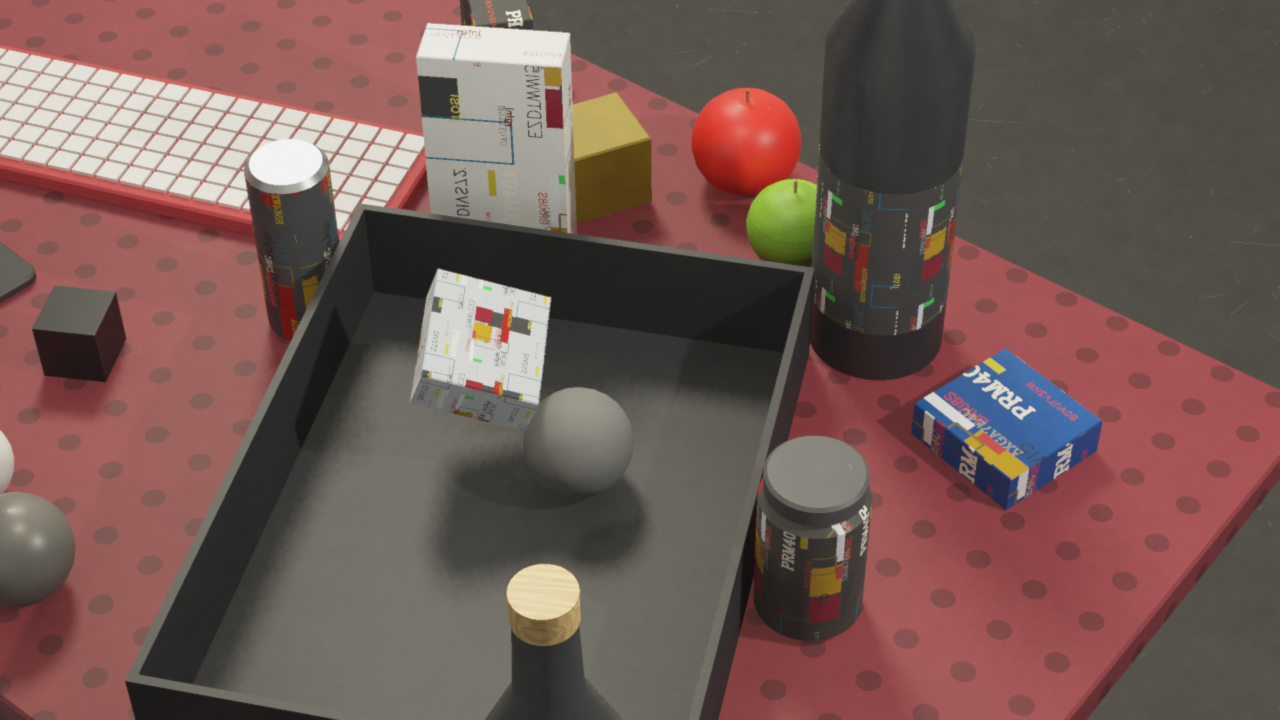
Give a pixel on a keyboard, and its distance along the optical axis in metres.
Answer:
(180, 142), 1.610 metres

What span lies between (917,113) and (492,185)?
31.1 cm

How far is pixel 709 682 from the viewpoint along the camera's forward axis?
119.0 centimetres

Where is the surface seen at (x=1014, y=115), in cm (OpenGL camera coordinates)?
(43.8, 28.6, -264.5)

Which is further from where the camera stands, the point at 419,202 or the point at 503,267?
the point at 419,202

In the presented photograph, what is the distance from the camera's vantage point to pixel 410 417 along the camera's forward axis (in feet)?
4.689

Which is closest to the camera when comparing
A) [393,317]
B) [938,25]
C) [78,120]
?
[938,25]

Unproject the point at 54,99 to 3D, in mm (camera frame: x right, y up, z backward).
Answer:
(-427, 190, -1647)

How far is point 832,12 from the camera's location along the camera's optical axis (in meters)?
2.797

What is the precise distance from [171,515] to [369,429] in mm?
134

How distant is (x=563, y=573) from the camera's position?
0.943 meters

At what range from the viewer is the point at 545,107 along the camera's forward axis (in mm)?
1429

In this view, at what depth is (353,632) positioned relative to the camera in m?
1.304

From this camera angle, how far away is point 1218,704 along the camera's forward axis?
2.025 m

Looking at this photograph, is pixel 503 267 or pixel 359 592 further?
pixel 503 267

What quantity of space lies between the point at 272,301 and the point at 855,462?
1.404 ft

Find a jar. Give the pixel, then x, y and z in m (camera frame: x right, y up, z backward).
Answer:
(812,538), at (0.094, -0.097, -1.232)

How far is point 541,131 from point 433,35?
3.58 inches

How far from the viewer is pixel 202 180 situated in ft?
5.189
